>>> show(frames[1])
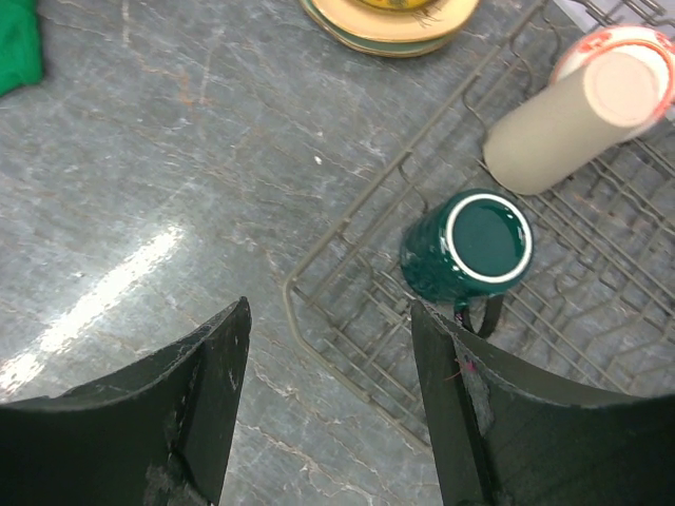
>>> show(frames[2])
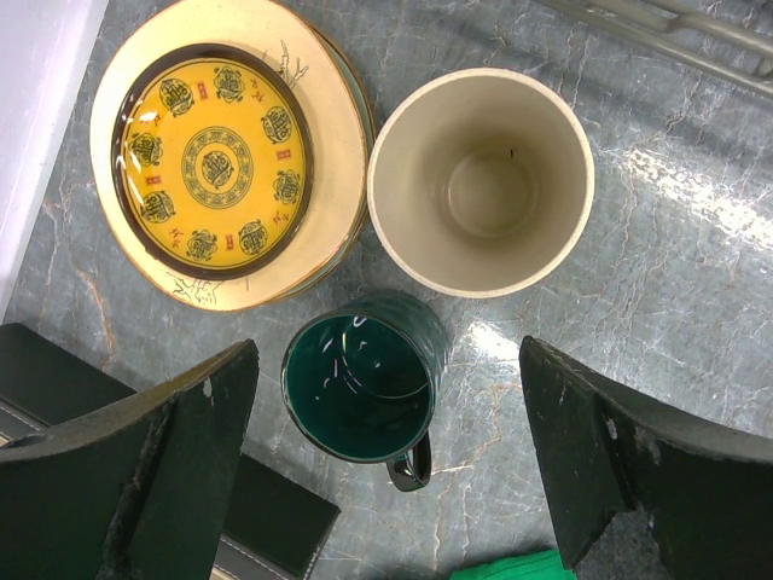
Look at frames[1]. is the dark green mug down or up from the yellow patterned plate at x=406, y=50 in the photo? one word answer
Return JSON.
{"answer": "down"}
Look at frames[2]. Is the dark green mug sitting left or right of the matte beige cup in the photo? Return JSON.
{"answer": "left"}
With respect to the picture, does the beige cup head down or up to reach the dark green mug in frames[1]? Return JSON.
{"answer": "down"}
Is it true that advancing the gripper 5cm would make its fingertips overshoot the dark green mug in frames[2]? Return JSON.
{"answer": false}
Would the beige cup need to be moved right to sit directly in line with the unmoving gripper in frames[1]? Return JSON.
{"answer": false}
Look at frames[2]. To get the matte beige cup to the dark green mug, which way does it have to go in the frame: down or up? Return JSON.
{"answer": "down"}
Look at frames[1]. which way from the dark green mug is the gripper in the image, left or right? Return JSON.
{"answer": "left"}
